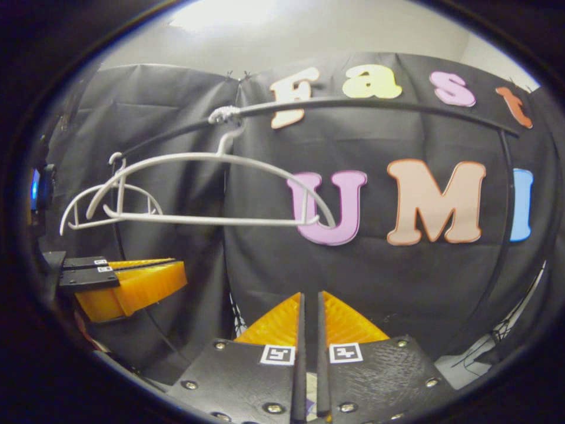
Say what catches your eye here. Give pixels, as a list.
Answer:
- curved black rack post (505, 235)

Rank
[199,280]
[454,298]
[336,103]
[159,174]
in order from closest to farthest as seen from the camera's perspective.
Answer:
1. [336,103]
2. [454,298]
3. [159,174]
4. [199,280]

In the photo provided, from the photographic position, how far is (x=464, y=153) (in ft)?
1.154

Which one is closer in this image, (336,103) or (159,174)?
(336,103)

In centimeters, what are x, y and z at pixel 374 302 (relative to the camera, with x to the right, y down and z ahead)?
(31.5, 36.7, 53.3)

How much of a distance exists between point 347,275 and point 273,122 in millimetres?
786

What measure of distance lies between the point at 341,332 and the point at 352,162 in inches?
23.62

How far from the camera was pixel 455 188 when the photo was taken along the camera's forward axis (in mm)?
378

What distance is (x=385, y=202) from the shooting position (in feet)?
1.710

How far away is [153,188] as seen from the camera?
1.938 feet

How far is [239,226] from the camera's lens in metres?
0.829

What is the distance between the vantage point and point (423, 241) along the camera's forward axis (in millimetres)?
455

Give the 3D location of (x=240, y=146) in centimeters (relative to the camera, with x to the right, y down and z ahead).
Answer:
(-21.3, -35.6, 84.9)

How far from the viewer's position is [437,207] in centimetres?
41.6

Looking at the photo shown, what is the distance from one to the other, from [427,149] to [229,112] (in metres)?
0.565

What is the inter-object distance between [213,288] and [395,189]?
0.858 m

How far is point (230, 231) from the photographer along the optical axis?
842 millimetres

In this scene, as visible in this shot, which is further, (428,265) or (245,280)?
(245,280)
